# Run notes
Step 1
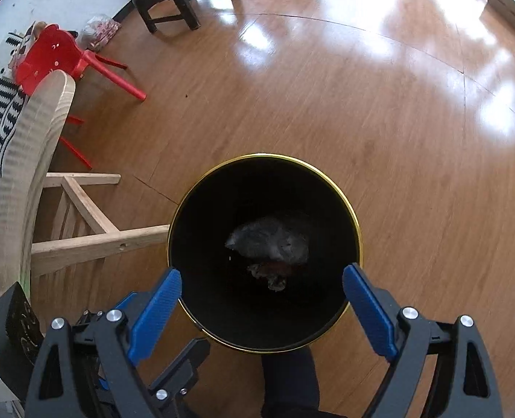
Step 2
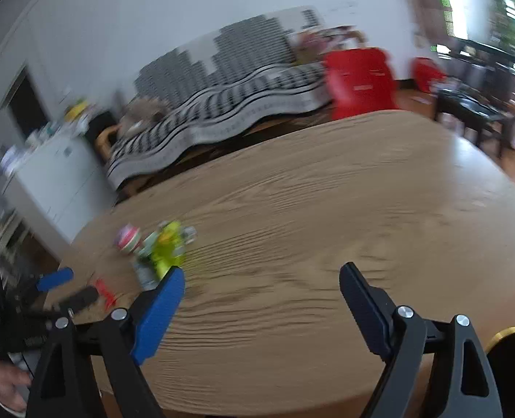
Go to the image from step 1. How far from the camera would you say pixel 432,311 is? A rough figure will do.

Looking through the camera, pixel 432,311 is about 36 cm away.

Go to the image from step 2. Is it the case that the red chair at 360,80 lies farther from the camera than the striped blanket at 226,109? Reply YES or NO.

NO.

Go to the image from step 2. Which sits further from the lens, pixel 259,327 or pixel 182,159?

Of the two, pixel 182,159 and pixel 259,327, the farther is pixel 182,159.

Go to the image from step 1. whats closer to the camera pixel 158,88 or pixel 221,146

Comparing pixel 158,88 and pixel 221,146, the smaller distance from the camera belongs to pixel 221,146.

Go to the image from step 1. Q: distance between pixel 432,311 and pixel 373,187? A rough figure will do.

The segment joining pixel 432,311 and pixel 373,187 has a length of 33 cm.

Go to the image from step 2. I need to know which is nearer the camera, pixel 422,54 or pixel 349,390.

Measured from the camera, the closer of pixel 422,54 and pixel 349,390 is pixel 349,390.

